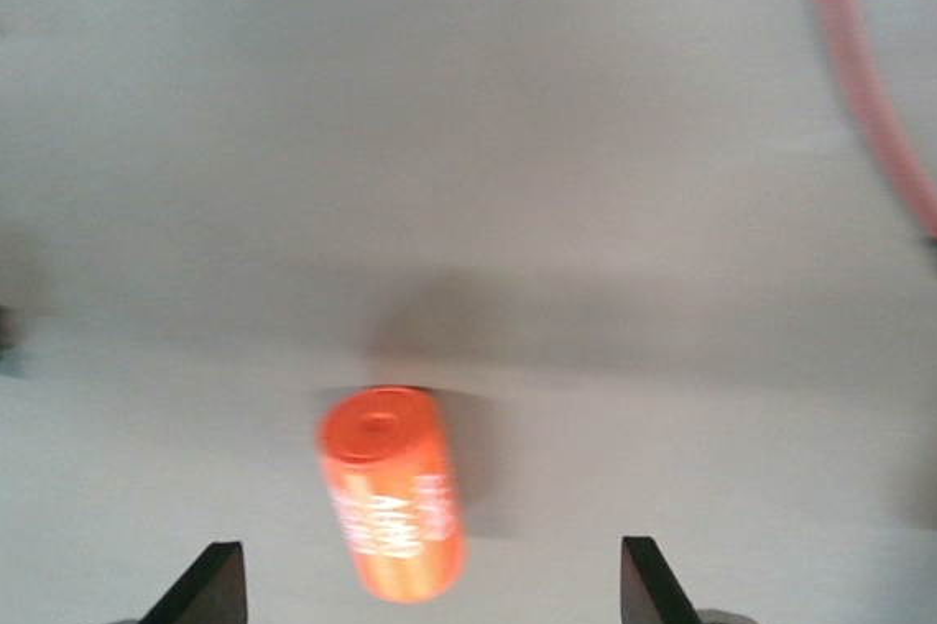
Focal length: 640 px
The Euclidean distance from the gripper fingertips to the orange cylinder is 7.7cm.
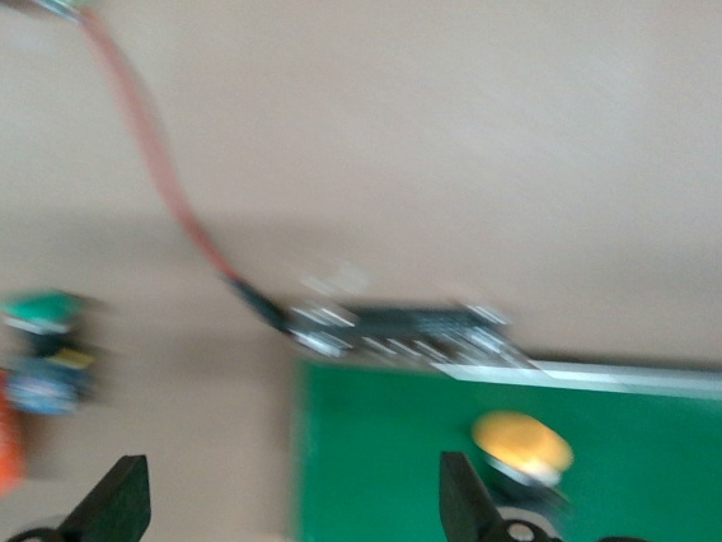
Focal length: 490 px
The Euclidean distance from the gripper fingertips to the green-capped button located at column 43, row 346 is 23.9cm.
